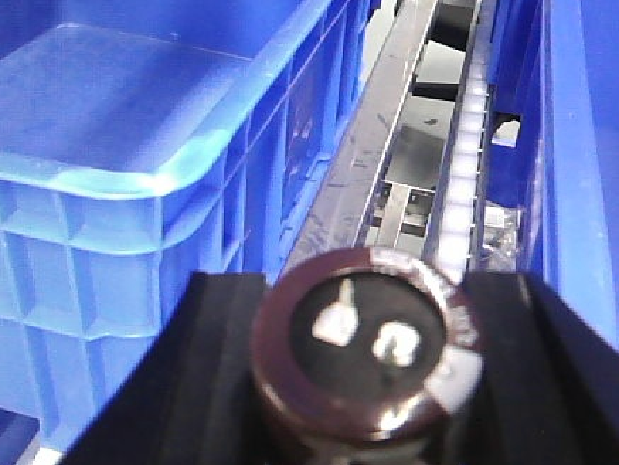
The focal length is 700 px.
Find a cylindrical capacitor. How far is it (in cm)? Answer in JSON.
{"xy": [367, 360], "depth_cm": 8.6}
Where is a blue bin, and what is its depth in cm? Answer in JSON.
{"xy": [138, 38], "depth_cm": 67.8}
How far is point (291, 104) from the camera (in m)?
0.384
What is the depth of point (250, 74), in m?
0.313
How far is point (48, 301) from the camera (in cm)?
28.0
